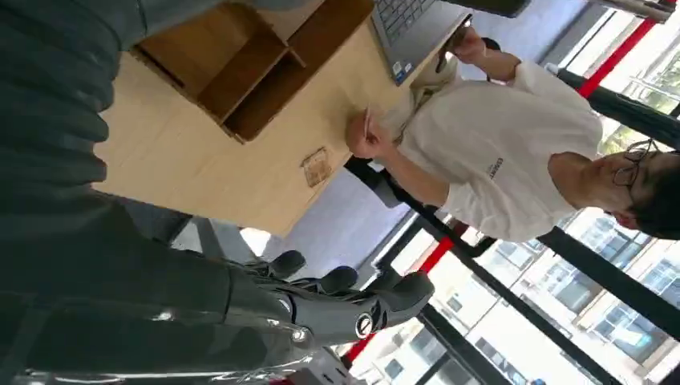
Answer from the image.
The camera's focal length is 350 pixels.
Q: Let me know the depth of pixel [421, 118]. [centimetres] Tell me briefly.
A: Around 103.5 centimeters.
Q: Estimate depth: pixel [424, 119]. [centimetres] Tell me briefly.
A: About 103.1 centimeters.
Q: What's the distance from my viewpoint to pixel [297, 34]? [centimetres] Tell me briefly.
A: Somewhere near 37.3 centimeters.
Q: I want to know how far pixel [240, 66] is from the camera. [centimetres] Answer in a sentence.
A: The camera is 34.5 centimeters from pixel [240, 66].
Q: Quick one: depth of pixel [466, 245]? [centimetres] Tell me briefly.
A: Looks like 126.1 centimeters.
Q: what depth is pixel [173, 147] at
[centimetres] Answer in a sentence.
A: It's about 45.2 centimeters away.
